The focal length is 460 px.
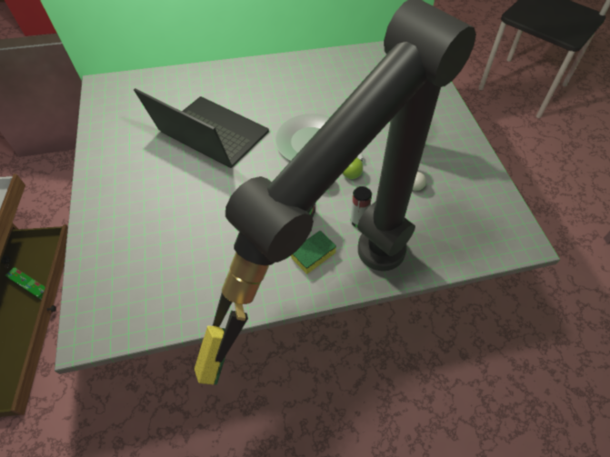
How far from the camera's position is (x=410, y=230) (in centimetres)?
115.1

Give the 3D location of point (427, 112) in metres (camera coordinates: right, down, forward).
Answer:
(0.226, -0.214, 0.823)

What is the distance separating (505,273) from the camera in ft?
4.07

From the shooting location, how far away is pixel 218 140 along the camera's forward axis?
4.382ft

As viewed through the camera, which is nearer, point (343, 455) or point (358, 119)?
point (358, 119)

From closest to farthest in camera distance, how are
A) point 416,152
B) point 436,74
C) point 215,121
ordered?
point 436,74 → point 416,152 → point 215,121

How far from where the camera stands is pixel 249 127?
1.55 m

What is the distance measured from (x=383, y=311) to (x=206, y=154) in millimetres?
949

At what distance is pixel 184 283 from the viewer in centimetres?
123.5

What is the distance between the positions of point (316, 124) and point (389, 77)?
2.802 feet

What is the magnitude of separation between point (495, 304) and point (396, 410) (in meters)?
0.62

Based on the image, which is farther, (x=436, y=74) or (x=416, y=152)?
(x=416, y=152)

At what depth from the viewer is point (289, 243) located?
0.78 metres

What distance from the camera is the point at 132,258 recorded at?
1284mm

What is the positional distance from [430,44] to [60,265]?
72.59 inches

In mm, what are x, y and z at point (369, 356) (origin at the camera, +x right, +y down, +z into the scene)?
(255, 503, 1774)

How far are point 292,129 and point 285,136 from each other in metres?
0.04

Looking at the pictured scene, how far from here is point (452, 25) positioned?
688 mm

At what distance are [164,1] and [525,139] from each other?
1921 mm

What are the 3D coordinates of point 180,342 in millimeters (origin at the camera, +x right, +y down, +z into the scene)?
(-302, 278, 1142)

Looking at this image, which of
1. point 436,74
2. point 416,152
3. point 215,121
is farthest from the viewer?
point 215,121

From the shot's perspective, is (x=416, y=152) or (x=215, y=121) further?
(x=215, y=121)

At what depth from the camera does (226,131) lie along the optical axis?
1543mm
